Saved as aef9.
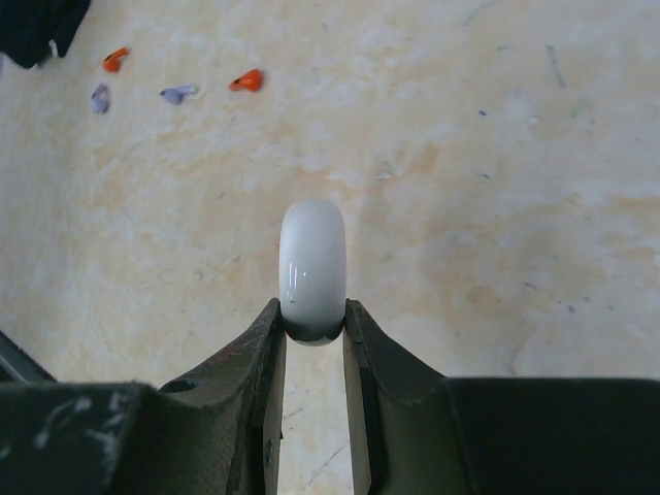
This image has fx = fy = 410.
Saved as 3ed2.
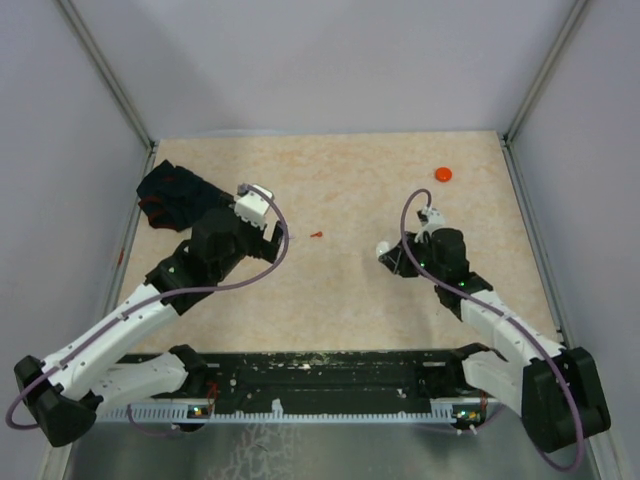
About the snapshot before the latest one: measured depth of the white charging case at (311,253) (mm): 119
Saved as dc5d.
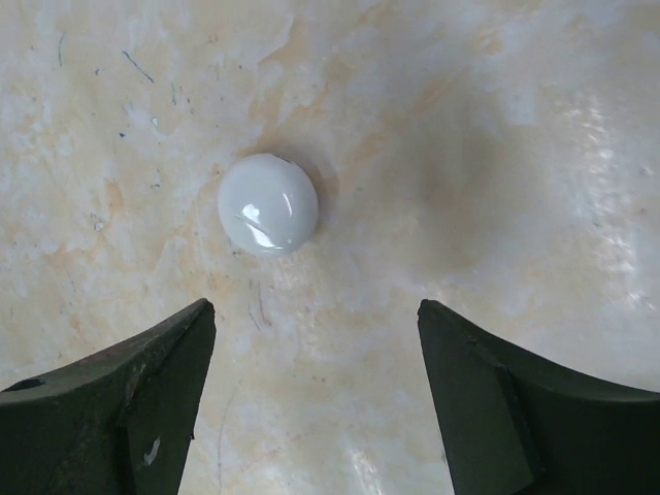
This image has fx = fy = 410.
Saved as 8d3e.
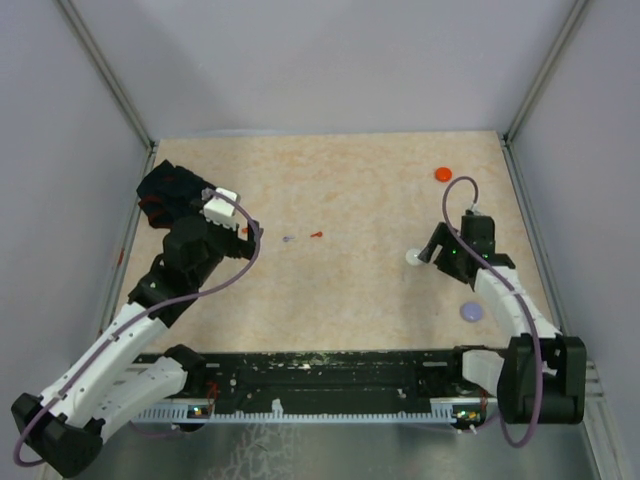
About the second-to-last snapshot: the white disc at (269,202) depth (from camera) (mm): 180
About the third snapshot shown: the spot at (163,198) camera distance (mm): 228
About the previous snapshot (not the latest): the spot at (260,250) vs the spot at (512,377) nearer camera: spot at (512,377)
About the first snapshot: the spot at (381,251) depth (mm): 240
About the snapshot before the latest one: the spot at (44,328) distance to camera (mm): 305
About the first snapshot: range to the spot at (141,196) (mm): 372
